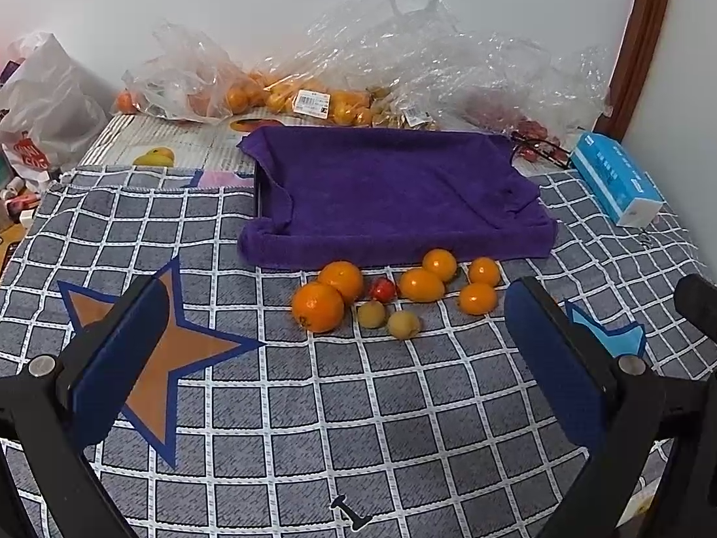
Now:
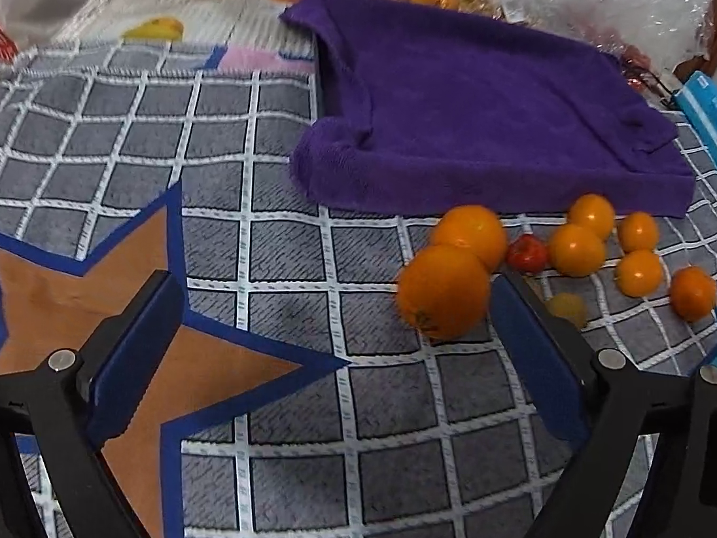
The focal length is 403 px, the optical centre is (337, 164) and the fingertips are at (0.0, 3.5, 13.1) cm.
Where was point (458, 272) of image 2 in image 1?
[319, 295]
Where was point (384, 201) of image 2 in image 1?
[291, 262]
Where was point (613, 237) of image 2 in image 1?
[464, 276]
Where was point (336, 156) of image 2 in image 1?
[259, 239]
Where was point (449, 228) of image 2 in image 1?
[324, 274]
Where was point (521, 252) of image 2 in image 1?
[375, 288]
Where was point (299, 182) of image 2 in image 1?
[243, 254]
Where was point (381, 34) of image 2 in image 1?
[305, 154]
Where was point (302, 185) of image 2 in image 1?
[244, 256]
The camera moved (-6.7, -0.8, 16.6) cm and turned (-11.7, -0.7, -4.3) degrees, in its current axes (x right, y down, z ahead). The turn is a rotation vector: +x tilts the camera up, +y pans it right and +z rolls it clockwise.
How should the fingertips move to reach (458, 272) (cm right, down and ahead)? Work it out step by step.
Match in image 1: (319, 295)
Lens distortion: small
Without the rotation = (319, 295) rotated by (11.7, 0.7, 4.3) degrees = (318, 207)
Shift in x = 318 − 458 = -140 px
Pixels from centre = 318 − 337 = -19 px
Depth = (focal length × move right − pixels from centre × move ahead) ÷ shift = (403 × (-6.7) − (-19) × 16.6) ÷ (-140) = (-2700.1 − (-315.4)) ÷ (-140) = -2384.7 ÷ (-140) = 17.0 cm
Right of the camera ≈ 5.4 cm
Down from the camera ≈ 4.8 cm
Offset = (right, down, depth) − fingertips = (5.4, 4.8, 17.0) − (0.0, 3.5, 13.1) = (5.4, 1.3, 3.9) cm
Is that point where the fingertips would close? no
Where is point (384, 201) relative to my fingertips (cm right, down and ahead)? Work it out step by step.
Match in image 1: (291, 262)
Lens distortion: small
Without the rotation = (291, 262) rotated by (11.7, 0.7, 4.3) degrees = (293, 174)
Shift in x = 293 − 384 = -91 px
Pixels from centre = 293 − 337 = -44 px
Depth = (focal length × move right − pixels from centre × move ahead) ÷ shift = (403 × (-6.7) − (-44) × 16.6) ÷ (-91) = (-2700.1 − (-730.4)) ÷ (-91) = -1969.7 ÷ (-91) = 21.6 cm
Right of the camera = (x − centre x) × depth ÷ focal length = (384 − 337) × 21.6 ÷ 403 = 2.5 cm
Down from the camera = (y − centre y) × depth ÷ focal length = (201 − 164) × 21.6 ÷ 403 = 2.0 cm
Offset = (right, down, depth) − fingertips = (2.5, 2.0, 21.6) − (0.0, 3.5, 13.1) = (2.5, -1.5, 8.5) cm
Is that point where the fingertips would close? no
